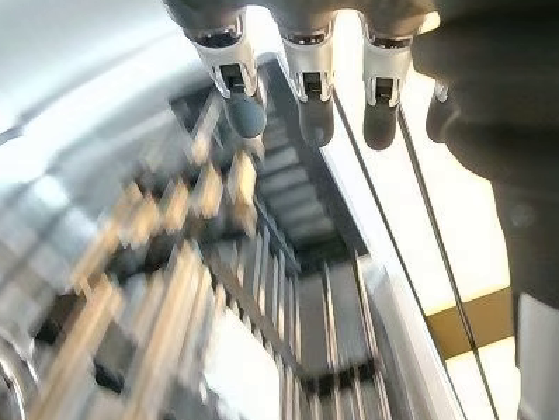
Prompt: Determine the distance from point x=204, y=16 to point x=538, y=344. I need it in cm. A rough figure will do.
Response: 10

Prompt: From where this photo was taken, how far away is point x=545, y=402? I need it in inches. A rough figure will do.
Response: 3

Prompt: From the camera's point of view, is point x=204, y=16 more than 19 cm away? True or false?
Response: False.

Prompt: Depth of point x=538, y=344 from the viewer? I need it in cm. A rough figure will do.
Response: 6

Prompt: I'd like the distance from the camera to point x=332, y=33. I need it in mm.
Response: 147

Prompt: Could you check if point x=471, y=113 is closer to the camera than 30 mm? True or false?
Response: False.

